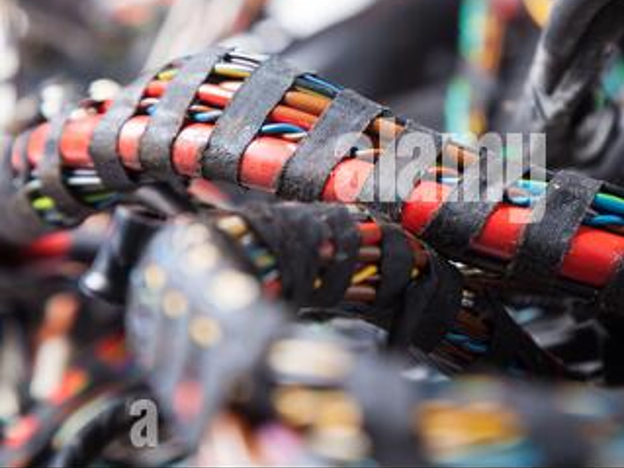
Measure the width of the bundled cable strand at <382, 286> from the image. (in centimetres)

2.4 centimetres.

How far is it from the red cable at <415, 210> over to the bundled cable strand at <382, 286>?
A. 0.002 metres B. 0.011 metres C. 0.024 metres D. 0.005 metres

C

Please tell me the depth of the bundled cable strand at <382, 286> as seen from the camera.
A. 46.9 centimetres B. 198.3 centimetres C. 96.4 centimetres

A

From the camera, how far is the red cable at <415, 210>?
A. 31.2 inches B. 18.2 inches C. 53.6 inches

B

